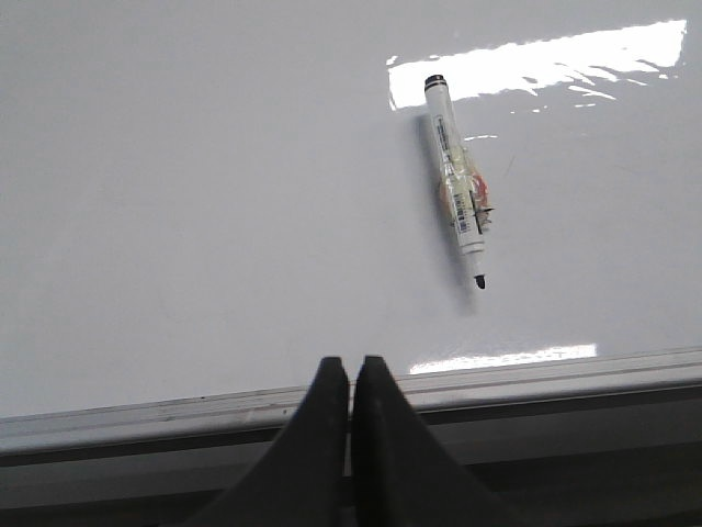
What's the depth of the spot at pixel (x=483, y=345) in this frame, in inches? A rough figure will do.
13 inches
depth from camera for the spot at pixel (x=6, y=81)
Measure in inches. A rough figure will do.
15 inches
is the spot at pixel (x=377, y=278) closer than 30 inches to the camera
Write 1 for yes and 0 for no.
1
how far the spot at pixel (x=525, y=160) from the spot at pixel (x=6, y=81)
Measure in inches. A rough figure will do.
14 inches
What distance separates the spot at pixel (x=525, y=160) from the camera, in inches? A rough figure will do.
14 inches
